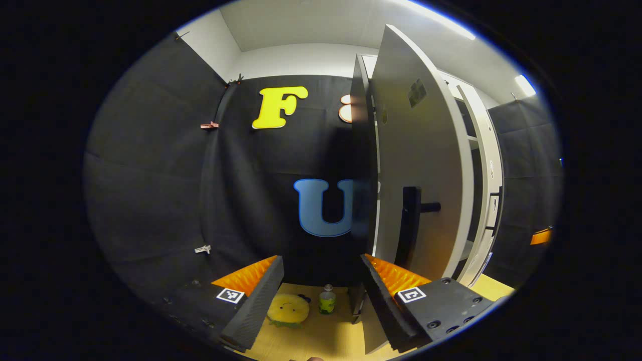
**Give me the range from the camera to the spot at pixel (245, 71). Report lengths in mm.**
811 millimetres

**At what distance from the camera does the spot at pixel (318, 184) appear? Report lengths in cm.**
73.1 centimetres

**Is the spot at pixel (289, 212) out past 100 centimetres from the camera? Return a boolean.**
false

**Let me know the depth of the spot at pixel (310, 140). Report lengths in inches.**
29.7 inches

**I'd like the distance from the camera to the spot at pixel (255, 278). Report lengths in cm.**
9.2 centimetres

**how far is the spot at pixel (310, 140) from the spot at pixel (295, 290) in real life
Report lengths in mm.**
856 millimetres

